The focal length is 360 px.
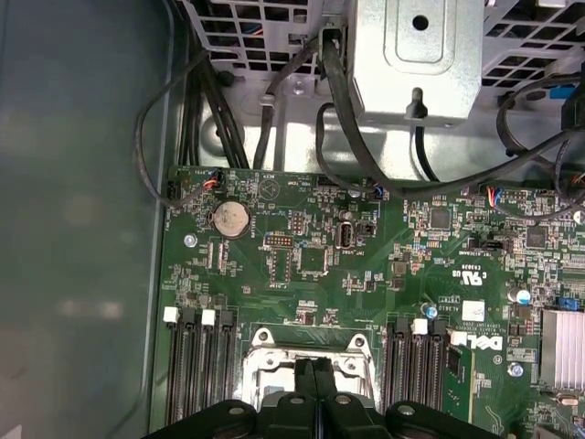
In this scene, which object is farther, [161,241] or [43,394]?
[161,241]

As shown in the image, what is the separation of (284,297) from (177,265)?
0.214 ft

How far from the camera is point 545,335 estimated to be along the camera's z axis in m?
0.208

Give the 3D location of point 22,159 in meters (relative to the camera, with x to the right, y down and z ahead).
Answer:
(-0.077, -0.019, 0.103)

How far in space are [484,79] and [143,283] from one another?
22.9 centimetres

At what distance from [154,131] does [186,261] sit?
75mm

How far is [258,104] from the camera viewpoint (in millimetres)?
234

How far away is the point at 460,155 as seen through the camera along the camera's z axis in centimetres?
22.9

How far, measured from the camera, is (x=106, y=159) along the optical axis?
149 mm

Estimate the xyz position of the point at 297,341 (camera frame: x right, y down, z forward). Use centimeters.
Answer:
(0.4, 6.8, 21.1)

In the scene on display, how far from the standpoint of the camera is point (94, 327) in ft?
0.485

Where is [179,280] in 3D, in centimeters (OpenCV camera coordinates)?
(-6.5, 3.3, 21.2)

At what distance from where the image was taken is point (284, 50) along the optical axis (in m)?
0.198

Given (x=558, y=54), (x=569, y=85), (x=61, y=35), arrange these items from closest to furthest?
(x=61, y=35) < (x=558, y=54) < (x=569, y=85)

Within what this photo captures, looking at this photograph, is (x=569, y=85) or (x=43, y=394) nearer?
(x=43, y=394)

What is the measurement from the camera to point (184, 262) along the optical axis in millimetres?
212

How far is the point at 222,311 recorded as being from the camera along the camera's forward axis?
19.4 cm

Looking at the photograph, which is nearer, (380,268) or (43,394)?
(43,394)

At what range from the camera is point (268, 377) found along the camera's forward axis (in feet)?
0.668

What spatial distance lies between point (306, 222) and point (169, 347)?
0.351 ft

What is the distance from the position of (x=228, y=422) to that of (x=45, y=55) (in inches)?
4.73

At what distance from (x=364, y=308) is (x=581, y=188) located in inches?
5.71

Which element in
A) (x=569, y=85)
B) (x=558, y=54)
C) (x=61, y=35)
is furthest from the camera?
(x=569, y=85)
